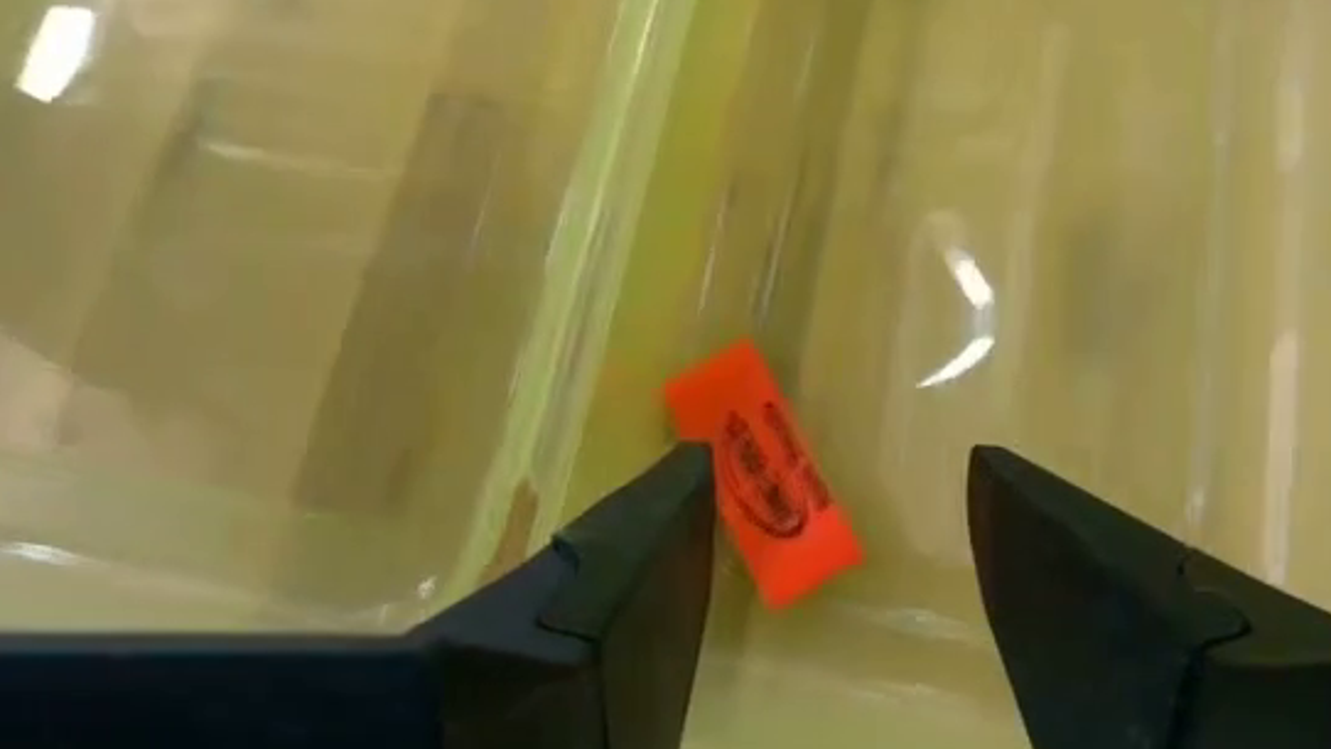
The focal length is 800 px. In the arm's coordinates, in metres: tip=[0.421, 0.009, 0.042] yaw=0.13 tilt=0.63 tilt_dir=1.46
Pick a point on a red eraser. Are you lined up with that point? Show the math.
Red eraser: pixel (767, 475)
Going straight down, the gripper lands at: (797, 506)
Error right in the image ≈ -0.006 m
Error up in the image ≈ 0.006 m
Image right, in the arm's axes = (cos(yaw), sin(yaw)) = (cos(0.13), sin(0.13)) = (0.992, 0.130)
Image up, in the arm's axes = (-sin(yaw), cos(yaw)) = (-0.130, 0.992)
Move = error right · image right + error up · image up = -0.006 · (0.992, 0.130) + 0.006 · (-0.130, 0.992) = (-0.007, 0.005) m
Goal = tip + move = (0.421, 0.009) + (-0.007, 0.005) = (0.414, 0.014) m
Length of the move = √((-0.007)² + 0.005²) = 0.009 m
Lined up (within 0.02 m)? 0.009 < 0.02, so yes
